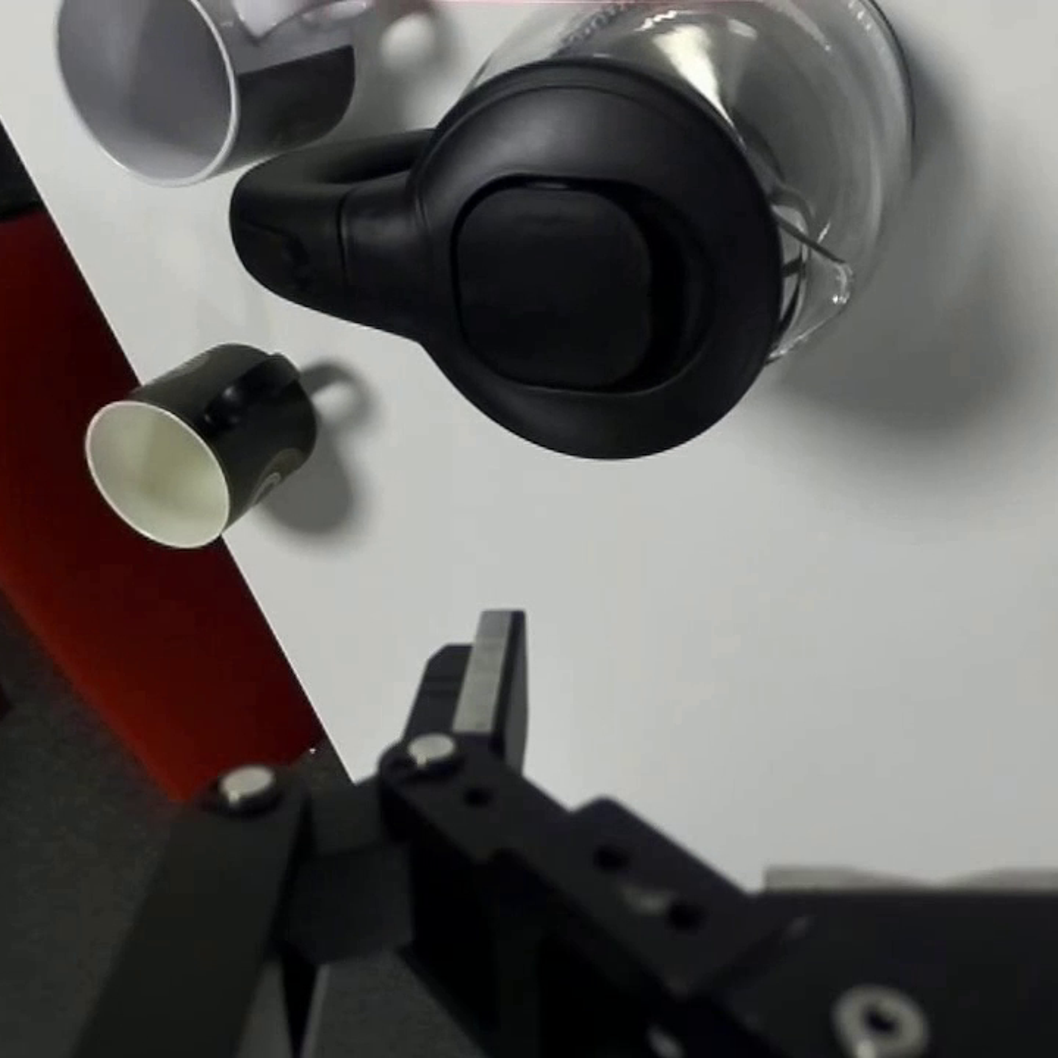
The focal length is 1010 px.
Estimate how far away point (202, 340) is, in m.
0.597
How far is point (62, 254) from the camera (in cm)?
70.2
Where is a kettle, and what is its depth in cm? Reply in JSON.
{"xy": [617, 256], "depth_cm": 25.9}
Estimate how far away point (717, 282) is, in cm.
26.0
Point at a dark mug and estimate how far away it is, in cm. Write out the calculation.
Pixel: (244, 426)
Endpoints: (105, 503), (305, 393)
Apparent span = sqrt((305 - 105)^2 + (503 - 393)^2) = 228 px
Actual span ≈ 12.7 cm
Distance = focal length * actual span / apparent span = 1010 * 12.7 / 228 = 56.3 cm
